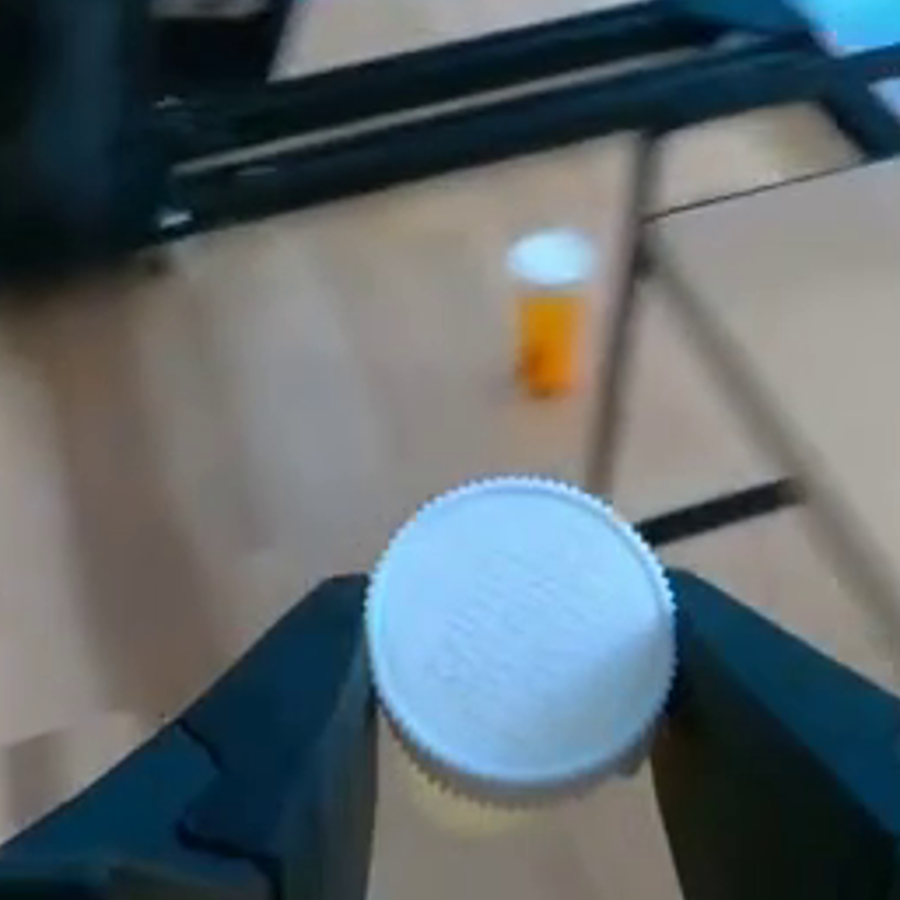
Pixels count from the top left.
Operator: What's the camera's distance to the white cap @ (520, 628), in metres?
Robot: The white cap @ (520, 628) sits about 0.093 metres away.
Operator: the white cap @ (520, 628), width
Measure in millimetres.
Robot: About 25 millimetres, judging by the image.
